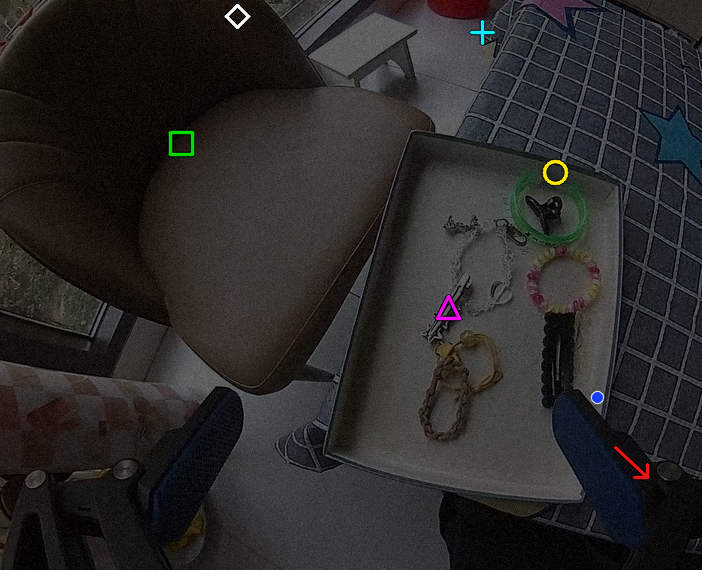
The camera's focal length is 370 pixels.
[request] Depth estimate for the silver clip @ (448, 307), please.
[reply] Approximately 296 mm.
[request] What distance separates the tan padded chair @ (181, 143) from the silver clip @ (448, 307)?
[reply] Approximately 562 mm.
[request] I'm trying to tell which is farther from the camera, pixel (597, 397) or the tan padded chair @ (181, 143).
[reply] The tan padded chair @ (181, 143).
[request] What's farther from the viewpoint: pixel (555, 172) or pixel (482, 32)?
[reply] Pixel (482, 32).
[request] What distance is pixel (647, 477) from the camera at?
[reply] Approximately 55 mm.
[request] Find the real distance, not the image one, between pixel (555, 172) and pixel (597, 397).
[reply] Approximately 208 mm.
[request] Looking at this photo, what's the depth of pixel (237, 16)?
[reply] Approximately 450 mm.
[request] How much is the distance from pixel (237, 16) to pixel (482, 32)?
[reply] Approximately 1086 mm.
